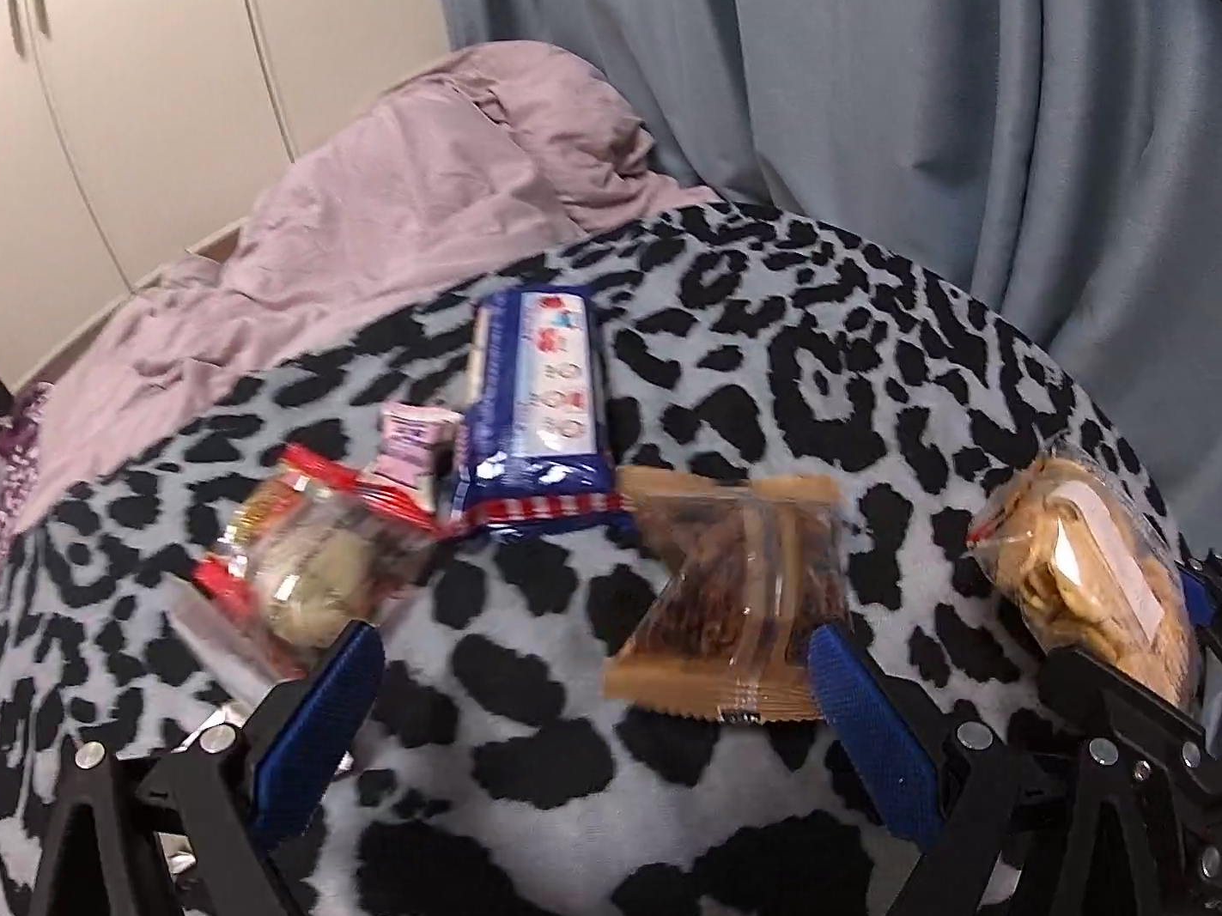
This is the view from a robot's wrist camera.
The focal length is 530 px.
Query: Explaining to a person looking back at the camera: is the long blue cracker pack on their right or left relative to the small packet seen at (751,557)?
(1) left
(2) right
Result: 2
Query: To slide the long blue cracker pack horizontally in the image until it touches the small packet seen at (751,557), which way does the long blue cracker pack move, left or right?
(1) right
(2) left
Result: 1
